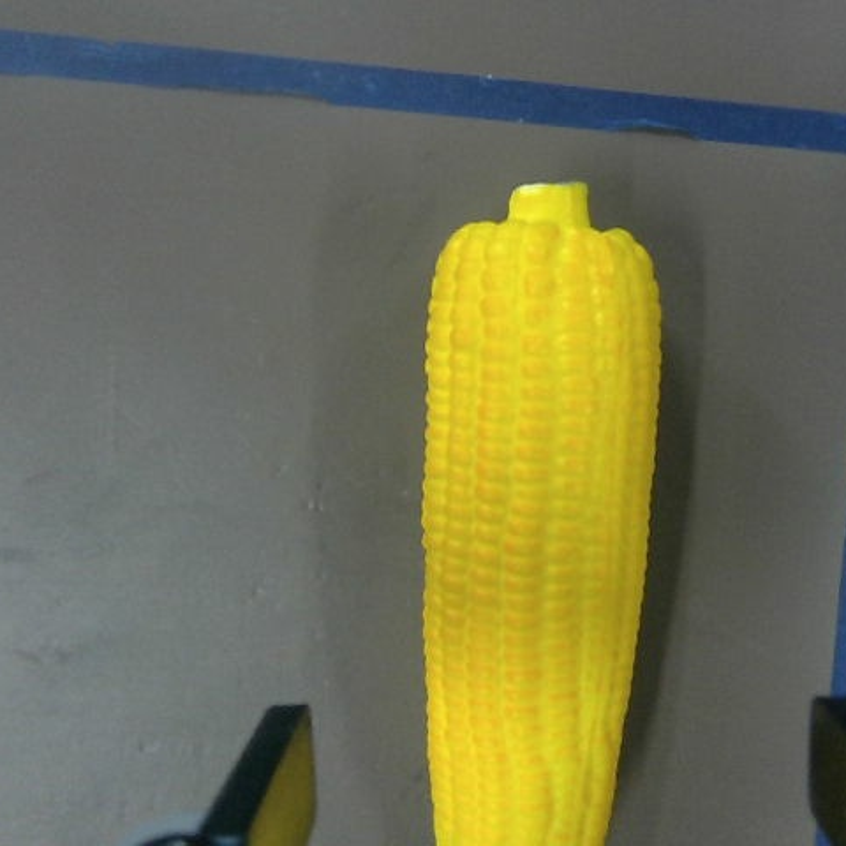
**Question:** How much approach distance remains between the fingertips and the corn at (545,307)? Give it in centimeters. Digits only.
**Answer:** 0.8

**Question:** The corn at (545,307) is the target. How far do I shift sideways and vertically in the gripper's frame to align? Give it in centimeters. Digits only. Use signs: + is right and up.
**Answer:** (-0.2, 8.0)

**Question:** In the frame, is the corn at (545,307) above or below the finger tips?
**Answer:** above

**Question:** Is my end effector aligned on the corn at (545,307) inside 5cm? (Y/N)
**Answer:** N

